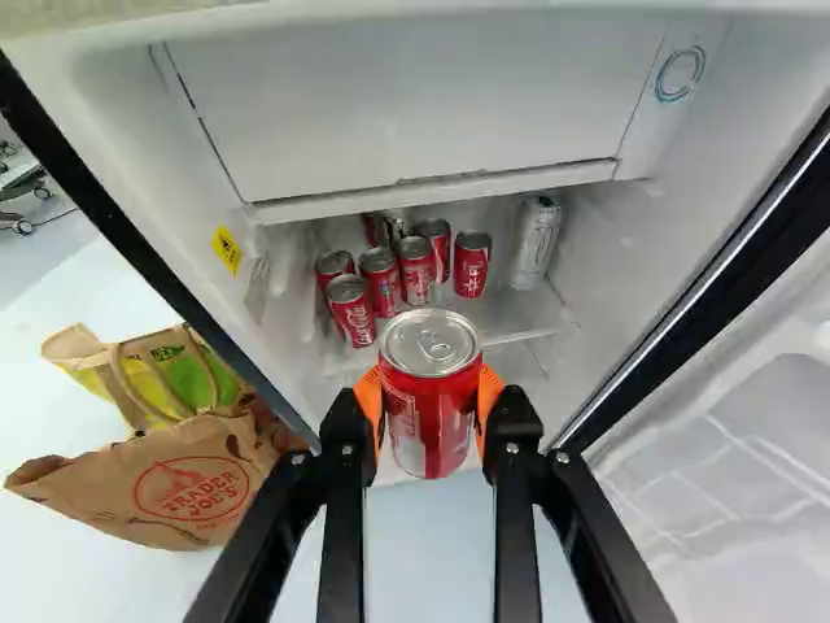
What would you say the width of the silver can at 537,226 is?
0.06m
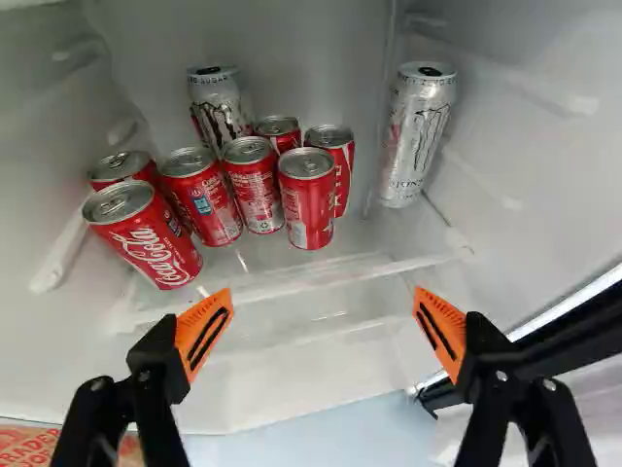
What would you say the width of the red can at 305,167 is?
0.05m
